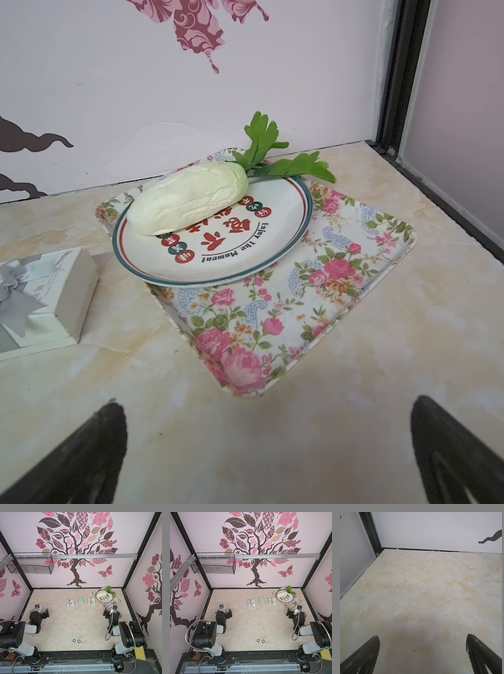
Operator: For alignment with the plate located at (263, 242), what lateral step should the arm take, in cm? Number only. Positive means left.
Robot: +0.6
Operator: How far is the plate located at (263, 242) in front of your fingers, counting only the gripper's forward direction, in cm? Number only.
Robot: 20.1
